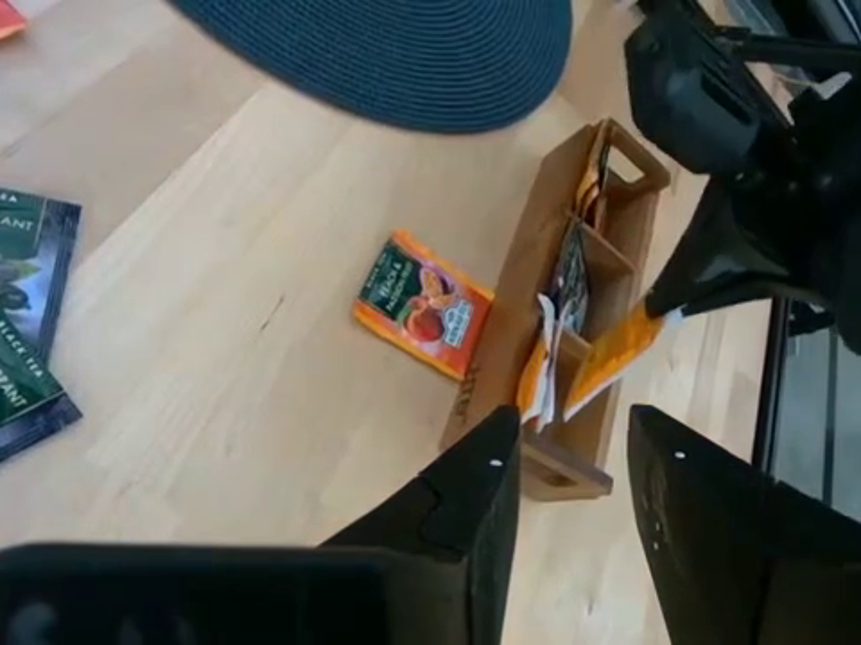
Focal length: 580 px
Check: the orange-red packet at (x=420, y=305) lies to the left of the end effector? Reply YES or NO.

YES

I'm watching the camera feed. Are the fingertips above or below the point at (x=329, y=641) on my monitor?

The fingertips appear above the point at (x=329, y=641) in the frame.

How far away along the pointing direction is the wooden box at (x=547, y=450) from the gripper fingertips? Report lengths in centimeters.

The forward offset of the wooden box at (x=547, y=450) from the gripper's fingertips along the tool axis is 14.9 centimeters.

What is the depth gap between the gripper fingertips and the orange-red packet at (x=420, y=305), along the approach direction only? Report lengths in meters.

The forward distance from the fingertips along the gripper's pointing direction to the orange-red packet at (x=420, y=305) is 0.221 meters.

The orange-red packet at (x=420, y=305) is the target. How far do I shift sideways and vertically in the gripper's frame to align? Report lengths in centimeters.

To line the gripper up with the orange-red packet at (x=420, y=305) in its own frame, it should move 5.9 centimeters left and 4.6 centimeters down.

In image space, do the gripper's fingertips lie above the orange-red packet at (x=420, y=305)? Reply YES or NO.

NO.

